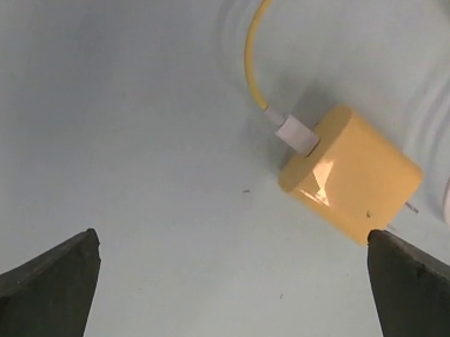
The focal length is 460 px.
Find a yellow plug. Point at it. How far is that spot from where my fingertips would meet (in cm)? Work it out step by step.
Where the fingertips would meet: at (231, 241), depth ≈ 14.9 cm
Yellow plug: at (355, 179), depth ≈ 18.1 cm
Ahead = object depth - fingertip depth = 18.1 - 14.9 = 3.2 cm
Right of the fingertips ≈ 4.8 cm
Down from the fingertips ≈ -2.0 cm
Distance = √(ahead² + right² + down²) = √(3.2² + 4.8² + (-2.0)²) = 6.1 cm
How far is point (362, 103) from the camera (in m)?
0.201
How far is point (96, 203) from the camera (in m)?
0.196
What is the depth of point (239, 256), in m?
0.212
